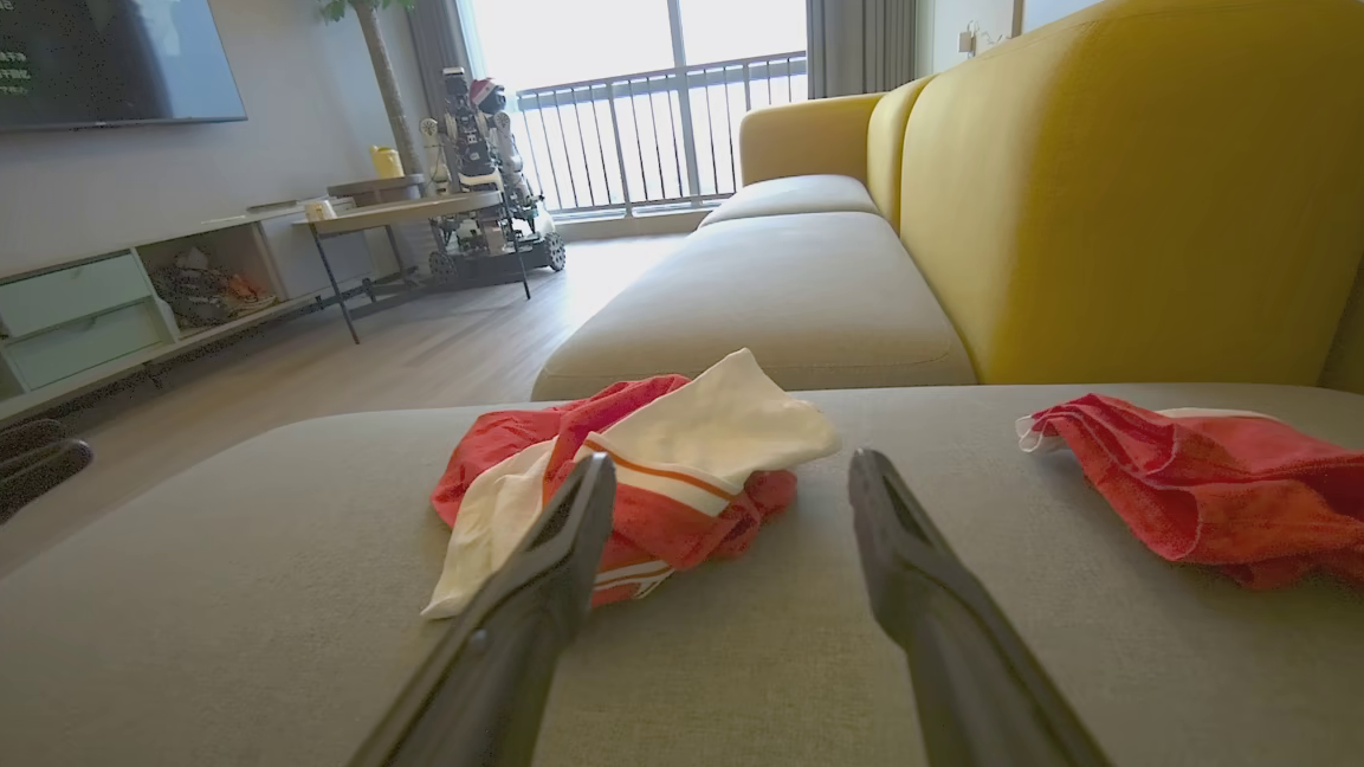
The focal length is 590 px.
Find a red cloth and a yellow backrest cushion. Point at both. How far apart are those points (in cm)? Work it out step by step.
Red cloth: at (1245, 497), depth ≈ 23.4 cm
Yellow backrest cushion: at (1150, 150), depth ≈ 50.6 cm
Difference across the image ≈ 29.3 cm
Depth difference = 50.6 − 23.4 = 27.2 cm
Total distance = √(difference across the image² + depth difference²) = √(29.3² + 27.2²) = 40.0 cm
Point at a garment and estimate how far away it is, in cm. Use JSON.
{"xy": [703, 438], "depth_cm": 30.1}
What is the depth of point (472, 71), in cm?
370.3
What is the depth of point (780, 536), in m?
0.32
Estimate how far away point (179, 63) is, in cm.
220.3
